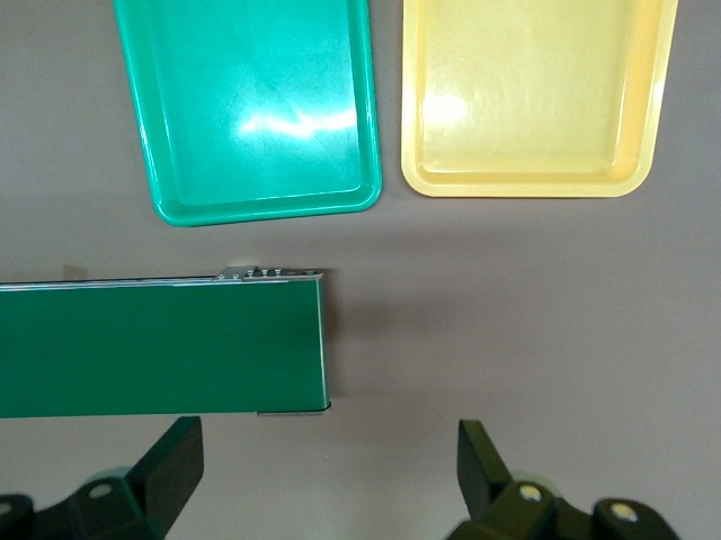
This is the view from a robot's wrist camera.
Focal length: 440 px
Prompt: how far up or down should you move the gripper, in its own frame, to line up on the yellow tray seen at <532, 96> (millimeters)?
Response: Up 213 mm

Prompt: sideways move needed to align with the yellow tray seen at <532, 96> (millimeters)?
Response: Right 196 mm

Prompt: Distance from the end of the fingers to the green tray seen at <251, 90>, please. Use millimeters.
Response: 415 mm

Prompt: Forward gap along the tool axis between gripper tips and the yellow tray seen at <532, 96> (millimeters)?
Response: 327 mm

